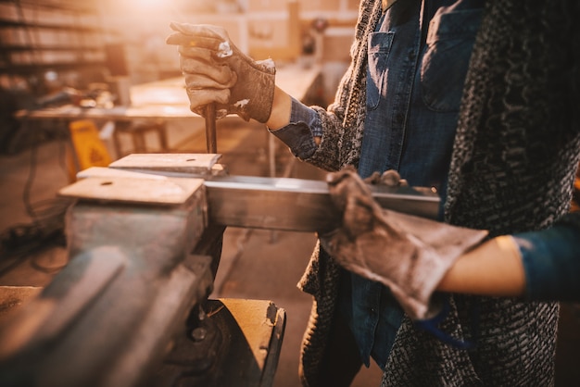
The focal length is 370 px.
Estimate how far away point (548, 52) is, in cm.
51.1
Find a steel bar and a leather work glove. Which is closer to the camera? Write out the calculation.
Steel bar: at (279, 200), depth ~ 53.8 cm
Leather work glove: at (393, 243), depth ~ 47.0 cm
Comparison: 47.0 < 53.8
Closer to the camera: leather work glove
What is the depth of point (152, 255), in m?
0.447
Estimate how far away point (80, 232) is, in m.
0.464
